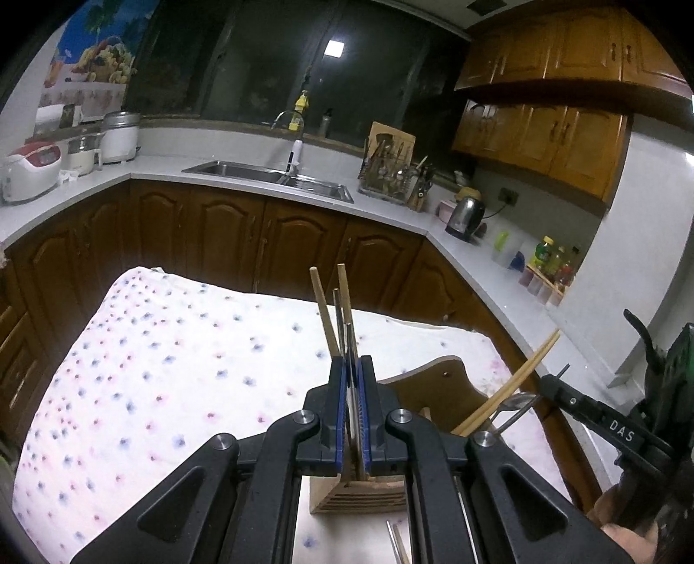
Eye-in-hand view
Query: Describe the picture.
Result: A black gripper reaches toward chopsticks in a wooden holder on a cloth-covered table in a kitchen with brown cabinets.
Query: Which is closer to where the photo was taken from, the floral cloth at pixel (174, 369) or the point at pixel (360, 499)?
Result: point at pixel (360, 499)
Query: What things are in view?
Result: Gripper, chopsticks, wooden holder, tablecloth, sink, kettle, cabinets, bottles
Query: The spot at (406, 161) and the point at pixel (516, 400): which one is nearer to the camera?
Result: point at pixel (516, 400)
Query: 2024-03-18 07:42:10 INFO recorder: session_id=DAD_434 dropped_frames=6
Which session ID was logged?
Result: The session ID logged was DAD_434.
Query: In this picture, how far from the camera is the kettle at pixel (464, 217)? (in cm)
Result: 119.1
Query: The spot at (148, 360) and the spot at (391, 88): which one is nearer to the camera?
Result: spot at (148, 360)
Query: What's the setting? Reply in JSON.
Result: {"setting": "kitchen"}
